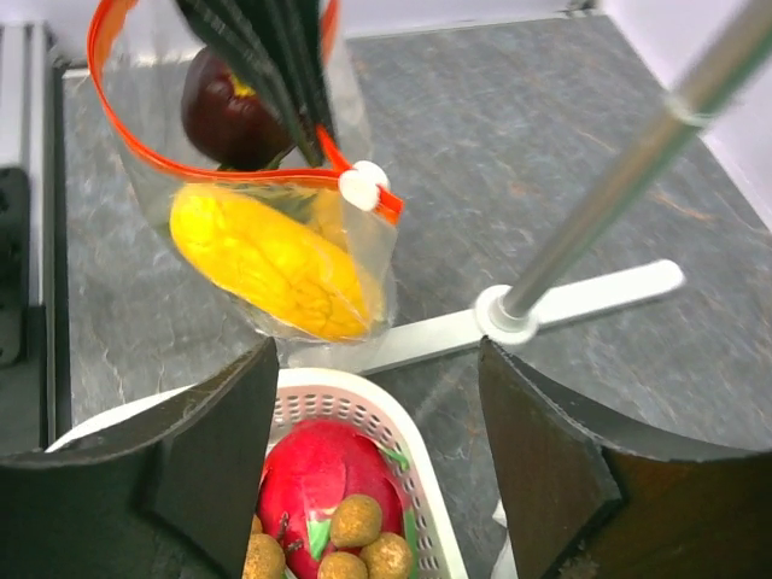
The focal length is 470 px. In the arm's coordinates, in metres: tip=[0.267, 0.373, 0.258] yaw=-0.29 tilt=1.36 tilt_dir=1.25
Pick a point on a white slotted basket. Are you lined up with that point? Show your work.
White slotted basket: at (311, 392)
Spot straight below the gripper: (346, 447)
Gap right in the image ~ -0.022 m
Gap up in the image ~ 0.036 m
Image right, in the arm's axes = (cos(yaw), sin(yaw)) = (cos(-0.29), sin(-0.29)) = (0.958, -0.286)
Image up, in the arm's axes = (-sin(yaw), cos(yaw)) = (0.286, 0.958)
Move = gap right * image right + gap up * image up = -0.022 * (0.958, -0.286) + 0.036 * (0.286, 0.958) = (-0.011, 0.041) m
Target = tip + move = (0.267, 0.373) + (-0.011, 0.041) = (0.256, 0.414) m
Length of the move = sqrt((-0.011)**2 + 0.041**2) = 0.042 m
Lined up (within 0.02 m)? 0.042 >= 0.02, so no
